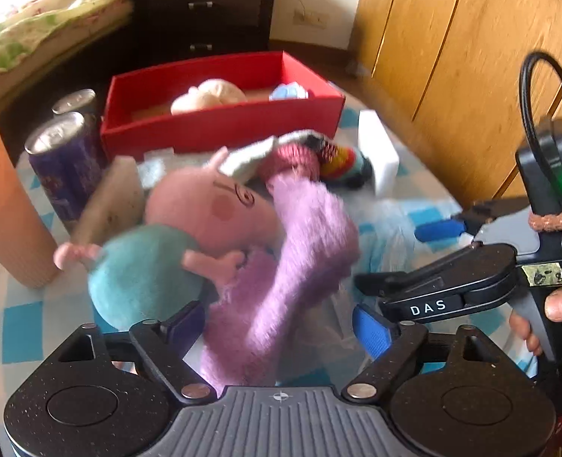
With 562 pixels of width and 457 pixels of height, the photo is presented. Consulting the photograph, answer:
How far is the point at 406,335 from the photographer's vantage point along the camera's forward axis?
86 millimetres

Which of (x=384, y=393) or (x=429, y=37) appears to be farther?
(x=429, y=37)

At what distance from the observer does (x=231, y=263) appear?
0.166 m

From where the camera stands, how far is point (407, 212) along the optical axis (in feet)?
0.968

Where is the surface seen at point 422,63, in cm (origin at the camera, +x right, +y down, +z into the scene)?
(42.8, -51.1, 67.5)

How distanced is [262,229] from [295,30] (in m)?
1.428

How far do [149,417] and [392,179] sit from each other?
28.9 centimetres

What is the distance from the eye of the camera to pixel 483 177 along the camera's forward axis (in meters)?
0.500

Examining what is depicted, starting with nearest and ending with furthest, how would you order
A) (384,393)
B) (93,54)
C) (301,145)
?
(384,393)
(301,145)
(93,54)

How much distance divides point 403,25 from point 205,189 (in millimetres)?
1001

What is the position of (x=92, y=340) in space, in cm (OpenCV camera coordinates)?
(-6.2, 3.6, 7.2)

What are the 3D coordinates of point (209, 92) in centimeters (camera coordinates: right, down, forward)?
(-8.5, -16.2, 30.0)

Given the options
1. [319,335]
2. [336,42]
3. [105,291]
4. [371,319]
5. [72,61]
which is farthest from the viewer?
[336,42]

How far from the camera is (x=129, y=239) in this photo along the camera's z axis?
14.6cm

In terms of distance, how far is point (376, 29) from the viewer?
36.39 inches

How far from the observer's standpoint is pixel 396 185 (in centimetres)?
32.0

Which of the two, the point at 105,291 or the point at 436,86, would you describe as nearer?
the point at 105,291

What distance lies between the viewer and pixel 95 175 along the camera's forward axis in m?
0.182

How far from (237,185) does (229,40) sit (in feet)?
3.309

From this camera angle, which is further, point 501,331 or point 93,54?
point 93,54

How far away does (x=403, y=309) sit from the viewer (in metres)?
0.166

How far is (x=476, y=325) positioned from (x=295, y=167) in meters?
0.232

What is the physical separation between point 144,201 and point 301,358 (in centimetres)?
19.4
